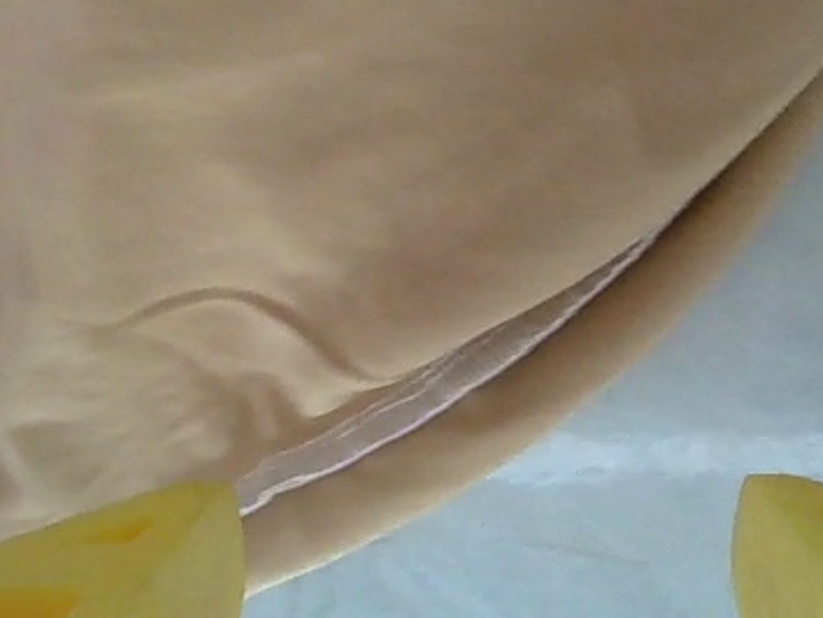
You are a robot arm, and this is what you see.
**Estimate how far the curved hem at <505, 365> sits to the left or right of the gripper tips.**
Right: 0.004 m

